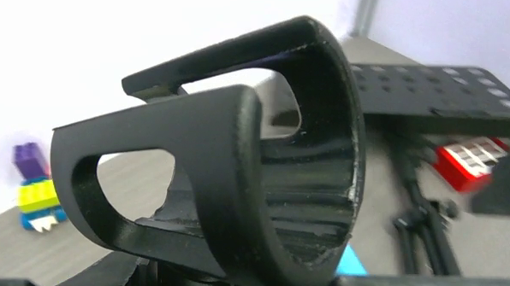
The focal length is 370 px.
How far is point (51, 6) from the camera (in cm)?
45.8
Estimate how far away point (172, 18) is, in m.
0.564
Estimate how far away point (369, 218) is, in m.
0.509
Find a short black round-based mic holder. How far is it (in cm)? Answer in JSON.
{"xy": [252, 223], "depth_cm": 5.7}
